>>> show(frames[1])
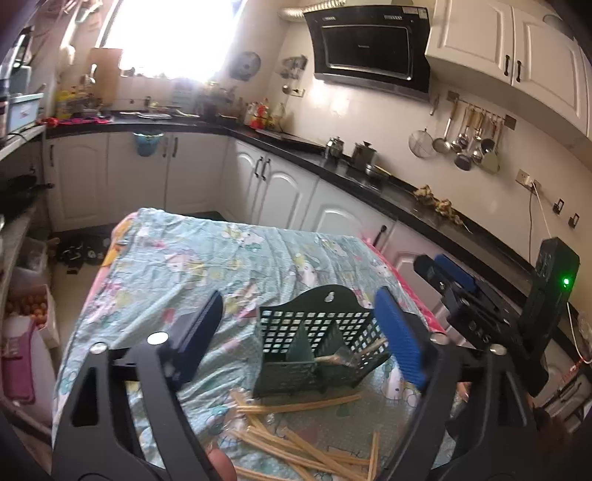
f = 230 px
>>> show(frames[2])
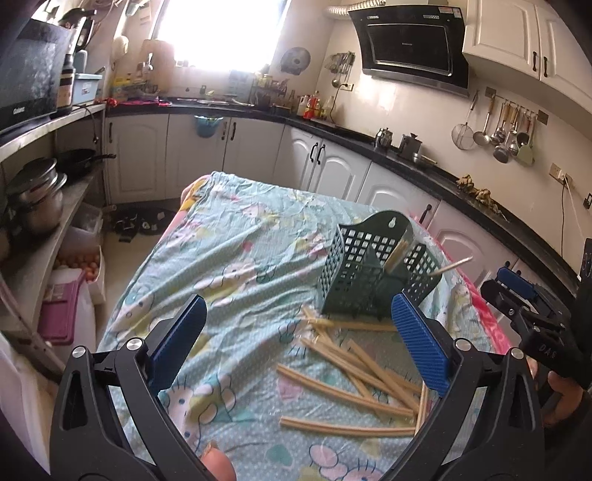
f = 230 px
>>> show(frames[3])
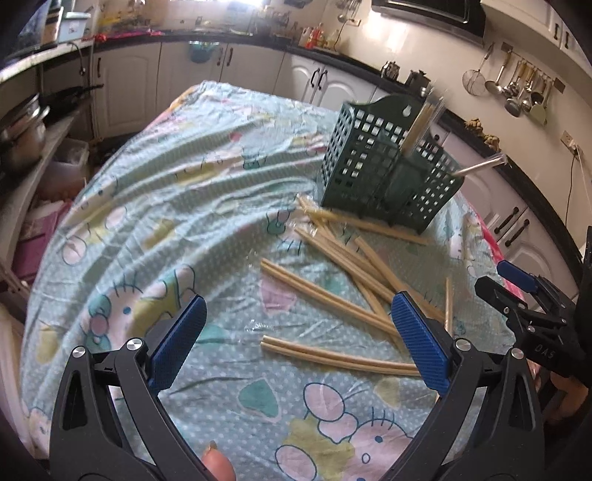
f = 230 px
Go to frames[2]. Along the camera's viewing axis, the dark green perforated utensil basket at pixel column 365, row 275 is 297 mm out.
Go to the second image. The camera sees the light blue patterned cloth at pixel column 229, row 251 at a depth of 393 mm.
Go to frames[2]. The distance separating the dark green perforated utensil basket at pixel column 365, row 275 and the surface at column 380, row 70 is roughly 1695 mm.
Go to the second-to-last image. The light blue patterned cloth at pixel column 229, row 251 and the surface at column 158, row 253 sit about 129 mm from each other.
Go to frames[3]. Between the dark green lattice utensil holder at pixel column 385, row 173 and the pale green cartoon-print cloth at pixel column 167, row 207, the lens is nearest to the pale green cartoon-print cloth.
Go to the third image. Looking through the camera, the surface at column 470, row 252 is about 333 mm away.
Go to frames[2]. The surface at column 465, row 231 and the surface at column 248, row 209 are 747 mm apart.
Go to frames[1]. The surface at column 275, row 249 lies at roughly 594 mm from the camera.
